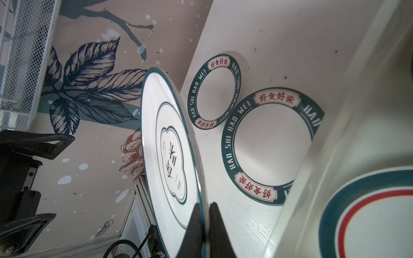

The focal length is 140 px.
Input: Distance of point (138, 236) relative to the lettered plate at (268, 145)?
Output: roughly 22 inches
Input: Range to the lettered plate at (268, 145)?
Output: roughly 10 inches
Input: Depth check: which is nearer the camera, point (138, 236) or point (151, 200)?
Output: point (151, 200)
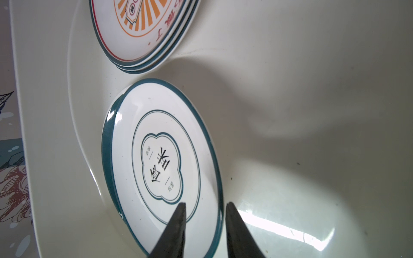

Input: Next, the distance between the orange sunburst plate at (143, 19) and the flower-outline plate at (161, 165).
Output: roughly 6 inches
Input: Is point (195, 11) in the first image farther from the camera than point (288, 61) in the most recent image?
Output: yes
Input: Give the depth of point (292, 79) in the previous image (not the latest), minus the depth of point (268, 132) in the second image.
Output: 5 inches
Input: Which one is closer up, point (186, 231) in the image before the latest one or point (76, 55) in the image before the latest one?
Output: point (186, 231) in the image before the latest one
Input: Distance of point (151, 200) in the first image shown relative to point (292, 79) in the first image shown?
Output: roughly 11 inches
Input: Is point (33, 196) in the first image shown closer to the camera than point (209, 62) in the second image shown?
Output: no
